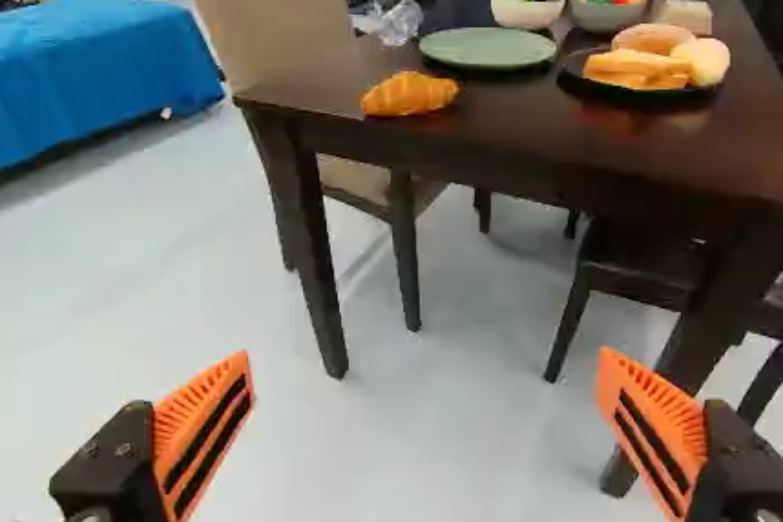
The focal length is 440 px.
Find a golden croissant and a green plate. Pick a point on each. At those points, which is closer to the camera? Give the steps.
Golden croissant: at (409, 95), depth ≈ 57.5 cm
Green plate: at (486, 50), depth ≈ 83.2 cm
Depths: 57.5 < 83.2
Answer: golden croissant
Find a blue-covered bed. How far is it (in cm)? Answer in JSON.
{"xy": [8, 112], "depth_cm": 157.8}
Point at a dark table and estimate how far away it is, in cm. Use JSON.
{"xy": [552, 150], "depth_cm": 51.5}
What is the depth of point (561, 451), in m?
0.951
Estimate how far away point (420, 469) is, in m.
0.927
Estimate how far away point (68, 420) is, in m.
1.019
